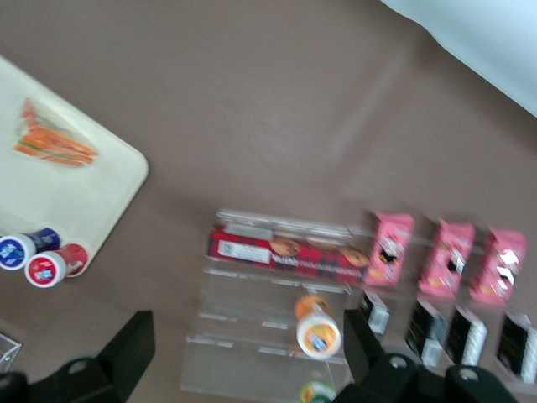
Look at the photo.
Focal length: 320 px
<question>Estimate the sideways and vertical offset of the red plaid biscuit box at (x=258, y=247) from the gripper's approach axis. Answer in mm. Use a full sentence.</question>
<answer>The in-plane displacement from the gripper axis to the red plaid biscuit box at (x=258, y=247) amounts to 13 millimetres to the left and 53 millimetres down.</answer>
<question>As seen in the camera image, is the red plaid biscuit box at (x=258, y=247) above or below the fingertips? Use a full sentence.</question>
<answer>In the camera image, the red plaid biscuit box at (x=258, y=247) is above the fingertips.</answer>
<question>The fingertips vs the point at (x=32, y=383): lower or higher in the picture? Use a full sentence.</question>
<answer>The fingertips are higher in the picture.</answer>
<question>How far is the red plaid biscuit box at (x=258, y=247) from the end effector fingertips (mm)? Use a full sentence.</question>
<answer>The separation between the fingertips and the red plaid biscuit box at (x=258, y=247) measures 317 millimetres.</answer>
